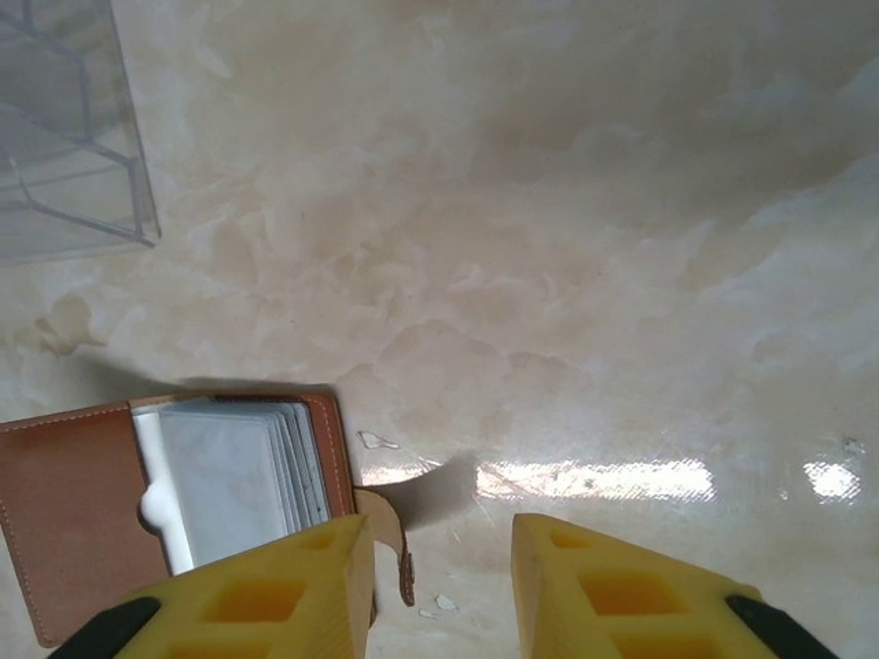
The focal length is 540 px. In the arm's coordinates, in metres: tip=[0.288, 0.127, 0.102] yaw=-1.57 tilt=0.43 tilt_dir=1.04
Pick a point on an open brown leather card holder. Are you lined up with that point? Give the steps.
Open brown leather card holder: pixel (69, 508)
Where the gripper would land: (544, 379)
Error right in the image ≈ -0.194 m
Error up in the image ≈ -0.070 m
Image right, in the arm's axes = (cos(yaw), sin(yaw)) = (cos(-1.57), sin(-1.57)) = (0.001, -1.000)
Image up, in the arm's axes = (-sin(yaw), cos(yaw)) = (1.000, 0.001)
Move = error right × image right + error up × image up = -0.194 × (0.001, -1.000) + (-0.070) × (1.000, 0.001) = (-0.070, 0.194) m
Target = tip + move = (0.288, 0.127) + (-0.070, 0.194) = (0.218, 0.321) m
Length of the move = √((-0.070)² + 0.194²) = 0.206 m
Lined up (within 0.02 m)? 0.206 ≥ 0.02, so no
